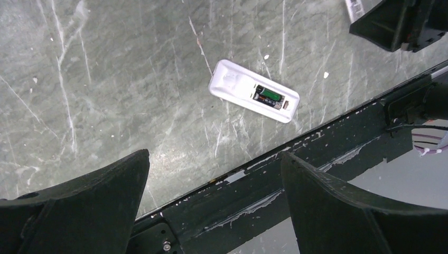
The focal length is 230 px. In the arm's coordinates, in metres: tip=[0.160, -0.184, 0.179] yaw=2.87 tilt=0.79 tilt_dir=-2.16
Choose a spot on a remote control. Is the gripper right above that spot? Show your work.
Remote control: pixel (253, 92)
Going straight down, the gripper lands at: (181, 123)
Offset right in the image ~ 0.093 m
Offset up in the image ~ 0.043 m
Image right, in the arm's axes = (cos(yaw), sin(yaw)) = (cos(2.87), sin(2.87)) = (-0.963, 0.268)
Image up, in the arm's axes = (-sin(yaw), cos(yaw)) = (-0.268, -0.963)
Move = offset right * image right + offset up * image up = 0.093 * (-0.963, 0.268) + 0.043 * (-0.268, -0.963) = (-0.101, -0.016) m
Goal = tip + move = (0.160, -0.184) + (-0.101, -0.016) = (0.059, -0.200) m
Length of the move = sqrt((-0.101)**2 + (-0.016)**2) = 0.102 m
Lined up (within 0.02 m)? 0.102 >= 0.02, so no
